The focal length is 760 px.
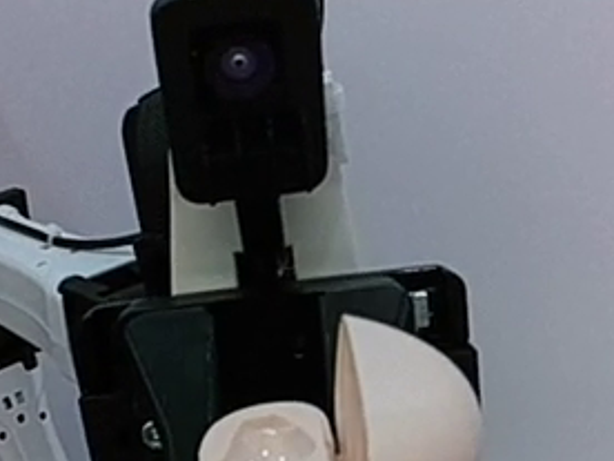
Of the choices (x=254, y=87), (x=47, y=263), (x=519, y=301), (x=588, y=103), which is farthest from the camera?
(x=519, y=301)

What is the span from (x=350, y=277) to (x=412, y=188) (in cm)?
47.4

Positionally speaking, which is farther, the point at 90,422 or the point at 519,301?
the point at 519,301

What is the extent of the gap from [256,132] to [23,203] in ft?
1.233

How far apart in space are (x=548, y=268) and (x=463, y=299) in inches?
19.81

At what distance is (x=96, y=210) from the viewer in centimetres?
68.5

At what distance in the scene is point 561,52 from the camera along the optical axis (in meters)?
0.624

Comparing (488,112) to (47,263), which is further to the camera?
(488,112)

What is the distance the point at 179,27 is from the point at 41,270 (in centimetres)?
24.0

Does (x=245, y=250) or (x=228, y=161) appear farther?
(x=245, y=250)

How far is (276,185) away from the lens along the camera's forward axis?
172 mm

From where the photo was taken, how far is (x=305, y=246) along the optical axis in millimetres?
199

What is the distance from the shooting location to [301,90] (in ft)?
0.535

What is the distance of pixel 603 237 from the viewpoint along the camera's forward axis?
25.76 inches

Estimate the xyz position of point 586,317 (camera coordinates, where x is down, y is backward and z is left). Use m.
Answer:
(0.078, -0.672, -0.260)

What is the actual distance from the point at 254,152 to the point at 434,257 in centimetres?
51.9

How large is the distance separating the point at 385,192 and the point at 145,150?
0.410 m

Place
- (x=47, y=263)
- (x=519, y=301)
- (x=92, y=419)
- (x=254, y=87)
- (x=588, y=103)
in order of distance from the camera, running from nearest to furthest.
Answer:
1. (x=254, y=87)
2. (x=92, y=419)
3. (x=47, y=263)
4. (x=588, y=103)
5. (x=519, y=301)

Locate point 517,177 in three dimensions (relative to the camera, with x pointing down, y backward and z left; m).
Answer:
(-0.049, -0.650, -0.183)

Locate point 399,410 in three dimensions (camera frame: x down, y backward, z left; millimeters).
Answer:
(21, -86, -11)

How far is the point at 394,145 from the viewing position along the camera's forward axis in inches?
25.72

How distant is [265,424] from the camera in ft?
0.361

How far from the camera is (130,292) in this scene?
12.29 inches
